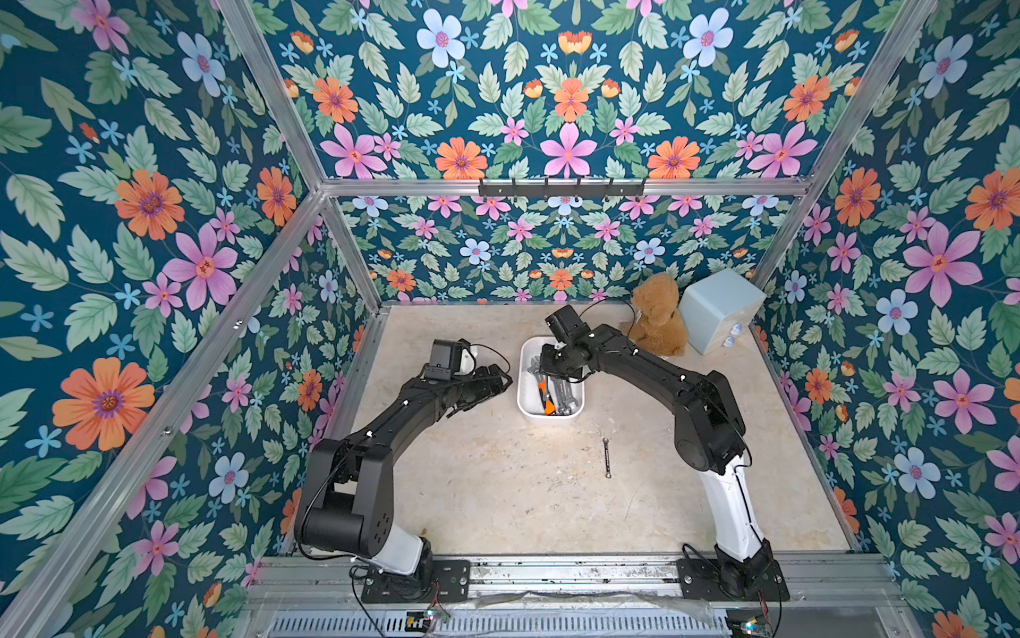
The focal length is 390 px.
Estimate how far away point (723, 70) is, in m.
0.78
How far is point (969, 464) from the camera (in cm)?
62.6
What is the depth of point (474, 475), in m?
0.90
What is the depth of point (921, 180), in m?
0.70
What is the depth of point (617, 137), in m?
0.88
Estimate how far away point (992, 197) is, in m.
0.59
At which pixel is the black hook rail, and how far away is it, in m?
(545, 190), 0.945 m
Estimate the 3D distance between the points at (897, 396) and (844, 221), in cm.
39.1
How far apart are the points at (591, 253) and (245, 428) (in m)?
0.92
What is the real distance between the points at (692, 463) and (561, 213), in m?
0.70
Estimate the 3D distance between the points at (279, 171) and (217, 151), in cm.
16.3
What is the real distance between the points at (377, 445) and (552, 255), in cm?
79.2
